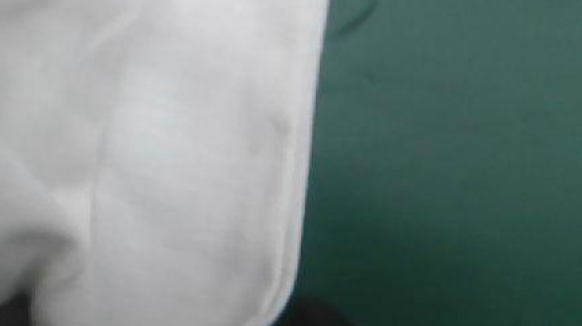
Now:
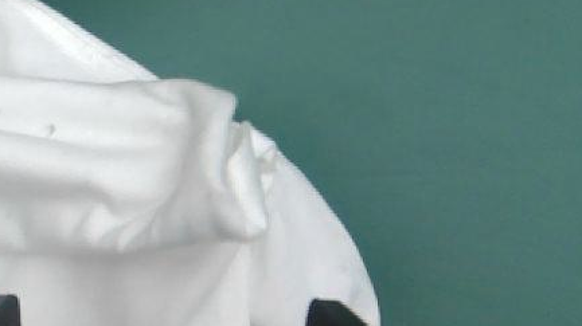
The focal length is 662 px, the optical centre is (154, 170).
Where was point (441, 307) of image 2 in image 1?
out of view
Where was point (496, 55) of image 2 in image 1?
out of view
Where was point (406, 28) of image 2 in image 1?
out of view
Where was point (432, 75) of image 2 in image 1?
out of view
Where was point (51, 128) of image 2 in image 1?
out of view
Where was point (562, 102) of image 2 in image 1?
out of view
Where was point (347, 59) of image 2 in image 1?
out of view
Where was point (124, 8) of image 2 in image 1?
out of view
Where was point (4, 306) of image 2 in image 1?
on the gripper
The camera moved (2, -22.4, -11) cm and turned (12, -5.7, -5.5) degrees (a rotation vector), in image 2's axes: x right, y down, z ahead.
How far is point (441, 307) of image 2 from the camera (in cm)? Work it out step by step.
In image 1: out of view, so can't triangulate
Estimated depth ≈ 20.1 cm
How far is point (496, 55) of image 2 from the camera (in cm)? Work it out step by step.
In image 1: out of view, so can't triangulate
Estimated depth ≈ 19.6 cm
